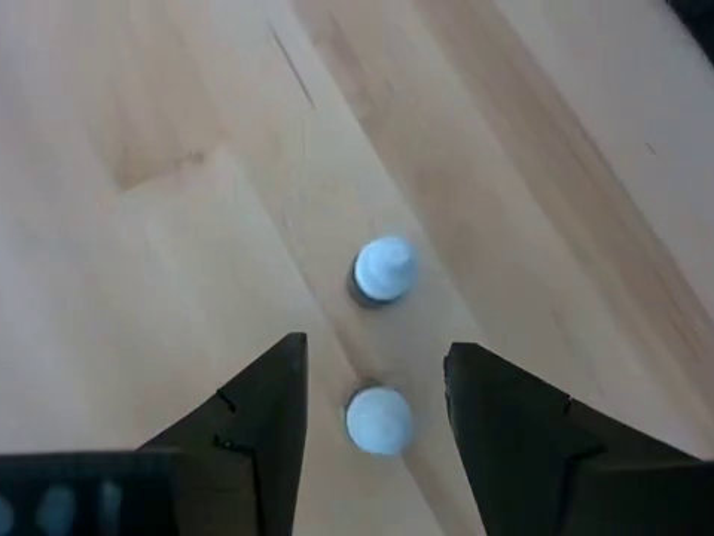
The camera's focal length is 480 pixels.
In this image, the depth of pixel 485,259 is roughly 17.6 centimetres.
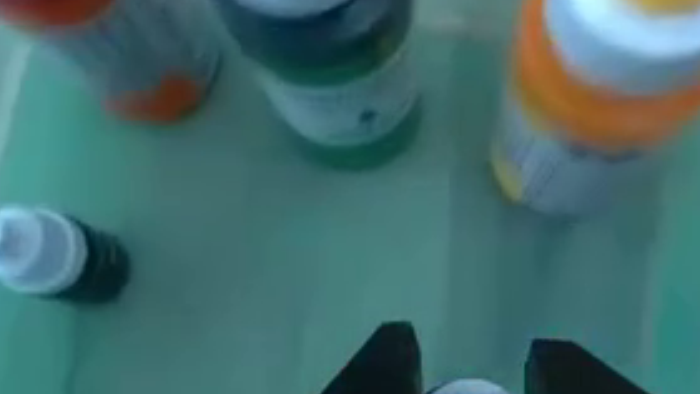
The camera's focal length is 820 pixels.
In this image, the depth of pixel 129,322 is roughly 19.9 centimetres.
